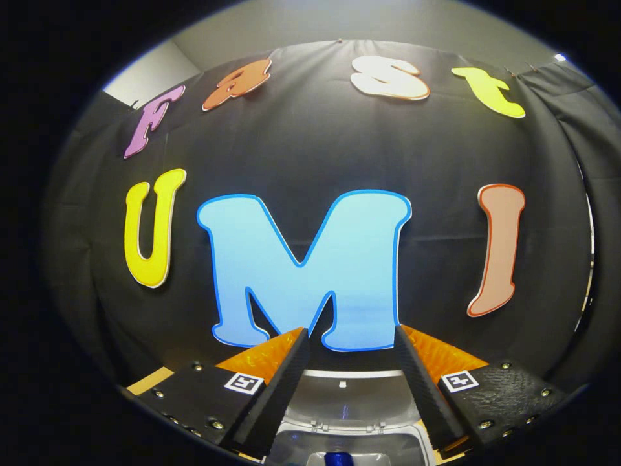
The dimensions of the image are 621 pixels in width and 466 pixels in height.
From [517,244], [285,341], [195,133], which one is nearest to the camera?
[285,341]

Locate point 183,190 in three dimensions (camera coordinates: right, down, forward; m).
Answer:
(-0.268, -0.098, 0.362)

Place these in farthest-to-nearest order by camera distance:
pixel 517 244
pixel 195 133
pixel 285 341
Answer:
pixel 195 133 > pixel 517 244 > pixel 285 341

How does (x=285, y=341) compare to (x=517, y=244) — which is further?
(x=517, y=244)

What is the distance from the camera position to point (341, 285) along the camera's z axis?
0.934 ft

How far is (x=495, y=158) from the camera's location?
26.7 centimetres

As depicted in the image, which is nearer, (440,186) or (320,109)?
(440,186)

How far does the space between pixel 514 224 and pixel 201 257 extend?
599 millimetres

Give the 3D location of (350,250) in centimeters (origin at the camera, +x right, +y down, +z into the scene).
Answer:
(5.6, 2.7, 28.7)

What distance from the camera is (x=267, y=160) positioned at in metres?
0.336

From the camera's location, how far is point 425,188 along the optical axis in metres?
0.289

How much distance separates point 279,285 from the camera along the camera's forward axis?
29.7cm

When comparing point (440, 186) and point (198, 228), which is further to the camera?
point (198, 228)

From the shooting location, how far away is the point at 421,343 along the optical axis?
96 millimetres

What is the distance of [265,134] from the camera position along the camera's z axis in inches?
13.66

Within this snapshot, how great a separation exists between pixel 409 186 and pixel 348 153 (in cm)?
11.9

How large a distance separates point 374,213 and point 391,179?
7.3 cm

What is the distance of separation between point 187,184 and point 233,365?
15.66 inches

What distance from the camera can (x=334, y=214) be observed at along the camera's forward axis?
11.63 inches

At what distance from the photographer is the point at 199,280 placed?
1.093 feet

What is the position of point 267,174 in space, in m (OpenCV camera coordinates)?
(-0.075, -0.110, 0.332)

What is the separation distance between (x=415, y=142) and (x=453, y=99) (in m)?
0.221
